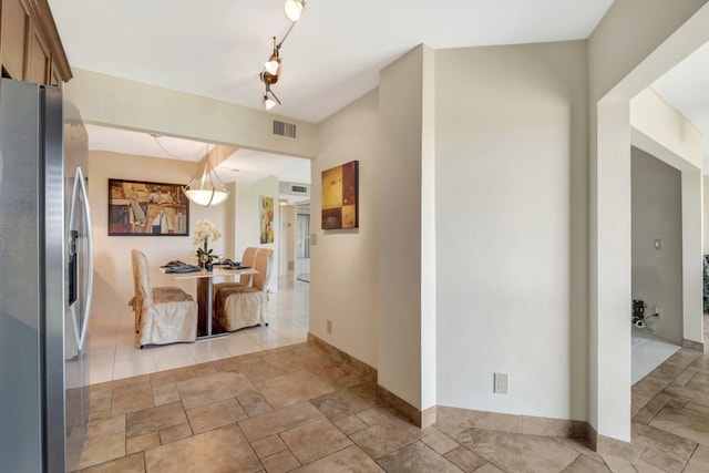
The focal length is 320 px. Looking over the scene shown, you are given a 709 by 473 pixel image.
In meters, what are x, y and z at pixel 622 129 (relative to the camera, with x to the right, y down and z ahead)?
(1.59, -0.64, 1.90)

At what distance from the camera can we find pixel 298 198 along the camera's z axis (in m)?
8.35

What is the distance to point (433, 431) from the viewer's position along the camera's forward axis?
2.09 m

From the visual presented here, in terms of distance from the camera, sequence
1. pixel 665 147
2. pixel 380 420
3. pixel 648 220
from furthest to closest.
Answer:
pixel 648 220
pixel 665 147
pixel 380 420

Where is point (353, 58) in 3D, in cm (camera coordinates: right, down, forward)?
(0, -129, 232)

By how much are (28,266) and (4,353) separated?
0.97ft

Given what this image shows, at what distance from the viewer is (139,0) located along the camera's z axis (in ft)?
5.78

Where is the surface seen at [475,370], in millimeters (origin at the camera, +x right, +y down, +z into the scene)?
(816, 902, 2158)

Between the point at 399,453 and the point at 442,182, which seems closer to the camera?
the point at 399,453

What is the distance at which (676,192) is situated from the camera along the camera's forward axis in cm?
391

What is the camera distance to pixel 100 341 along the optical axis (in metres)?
3.76

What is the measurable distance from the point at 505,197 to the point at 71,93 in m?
3.24

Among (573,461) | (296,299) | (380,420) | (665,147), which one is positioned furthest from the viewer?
(296,299)

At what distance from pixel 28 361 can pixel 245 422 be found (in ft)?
4.59

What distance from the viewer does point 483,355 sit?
2.15m

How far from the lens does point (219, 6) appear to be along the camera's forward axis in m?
1.79

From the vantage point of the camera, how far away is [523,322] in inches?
82.3

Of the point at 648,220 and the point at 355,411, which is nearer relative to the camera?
the point at 355,411

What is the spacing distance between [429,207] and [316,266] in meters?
1.76

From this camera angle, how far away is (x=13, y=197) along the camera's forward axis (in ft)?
3.60

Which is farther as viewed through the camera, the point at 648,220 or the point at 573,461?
the point at 648,220

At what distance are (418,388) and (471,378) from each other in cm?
37

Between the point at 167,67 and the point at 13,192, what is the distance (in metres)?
1.76
